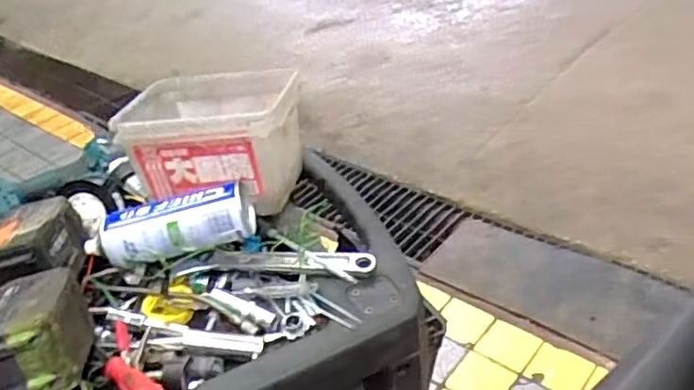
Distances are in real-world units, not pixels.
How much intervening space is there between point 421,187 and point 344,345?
194.2 cm

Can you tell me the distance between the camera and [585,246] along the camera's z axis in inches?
82.77

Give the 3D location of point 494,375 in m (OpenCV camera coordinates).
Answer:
(0.405, 0.496, 1.689)

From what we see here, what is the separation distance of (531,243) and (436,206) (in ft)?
1.337

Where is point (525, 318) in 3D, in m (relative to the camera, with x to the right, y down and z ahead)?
(0.542, 0.376, 1.866)

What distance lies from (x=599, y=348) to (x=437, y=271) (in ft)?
1.783

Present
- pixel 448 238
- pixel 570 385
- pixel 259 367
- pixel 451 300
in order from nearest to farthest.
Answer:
pixel 259 367 → pixel 570 385 → pixel 451 300 → pixel 448 238

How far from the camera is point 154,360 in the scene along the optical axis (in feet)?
2.000

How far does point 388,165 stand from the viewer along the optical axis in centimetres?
267.0

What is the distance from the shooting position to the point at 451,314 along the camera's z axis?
1868mm

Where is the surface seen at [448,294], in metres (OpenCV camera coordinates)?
(0.323, 0.317, 1.961)

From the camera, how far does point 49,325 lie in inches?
20.00

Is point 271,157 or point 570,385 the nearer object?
point 271,157

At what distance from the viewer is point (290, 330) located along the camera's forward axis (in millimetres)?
639

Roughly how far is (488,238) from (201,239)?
164.7cm

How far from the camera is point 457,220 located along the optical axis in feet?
7.578

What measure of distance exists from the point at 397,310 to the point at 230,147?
0.850 ft

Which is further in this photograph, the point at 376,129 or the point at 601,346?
the point at 376,129

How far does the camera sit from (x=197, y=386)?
0.580m

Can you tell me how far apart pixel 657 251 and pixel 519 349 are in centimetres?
66.1

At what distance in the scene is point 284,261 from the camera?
0.690 meters

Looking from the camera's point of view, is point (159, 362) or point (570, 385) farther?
point (570, 385)

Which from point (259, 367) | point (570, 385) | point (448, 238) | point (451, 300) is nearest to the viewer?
point (259, 367)
